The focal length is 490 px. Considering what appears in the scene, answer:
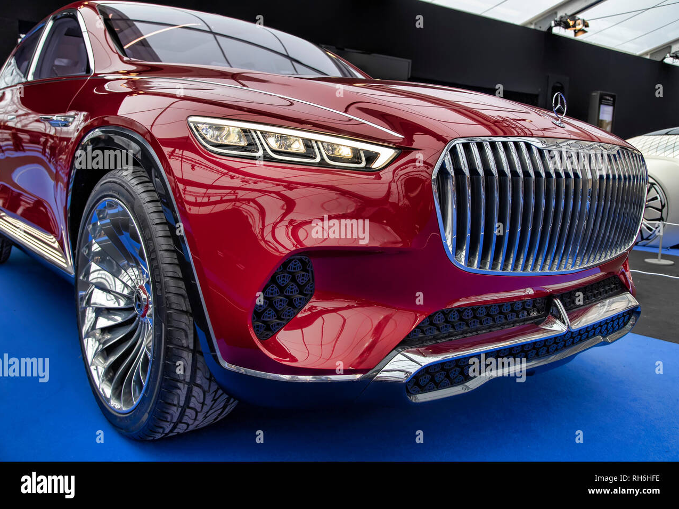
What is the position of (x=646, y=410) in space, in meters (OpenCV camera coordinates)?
(1.11, 0.57, 1.78)

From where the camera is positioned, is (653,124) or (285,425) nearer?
(285,425)

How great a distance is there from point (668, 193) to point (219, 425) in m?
4.83

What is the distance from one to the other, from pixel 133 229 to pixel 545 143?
3.85 feet

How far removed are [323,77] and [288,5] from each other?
7.50 meters

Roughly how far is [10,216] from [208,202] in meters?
1.98

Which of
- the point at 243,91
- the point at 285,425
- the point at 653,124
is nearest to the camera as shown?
the point at 243,91

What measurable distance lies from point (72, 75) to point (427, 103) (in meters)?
1.45

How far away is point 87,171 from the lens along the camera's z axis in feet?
5.48

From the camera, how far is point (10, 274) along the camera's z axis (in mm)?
3230

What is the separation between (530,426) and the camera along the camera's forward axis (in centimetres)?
165

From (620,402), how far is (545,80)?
12900mm

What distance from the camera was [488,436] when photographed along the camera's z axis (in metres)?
1.58

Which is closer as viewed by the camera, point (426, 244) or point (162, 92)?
point (426, 244)

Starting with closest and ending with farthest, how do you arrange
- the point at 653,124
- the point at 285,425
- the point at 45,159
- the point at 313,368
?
the point at 313,368, the point at 285,425, the point at 45,159, the point at 653,124

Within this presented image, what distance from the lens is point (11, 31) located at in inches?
251

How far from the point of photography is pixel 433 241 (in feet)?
3.81

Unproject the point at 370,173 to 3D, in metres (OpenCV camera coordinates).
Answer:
(0.07, -0.19, 1.13)

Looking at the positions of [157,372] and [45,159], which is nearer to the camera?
[157,372]

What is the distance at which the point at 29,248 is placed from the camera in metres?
2.26

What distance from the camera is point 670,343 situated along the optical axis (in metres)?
2.48

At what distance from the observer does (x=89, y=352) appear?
163 cm

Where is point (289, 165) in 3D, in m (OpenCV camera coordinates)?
(-0.11, -0.20, 1.12)
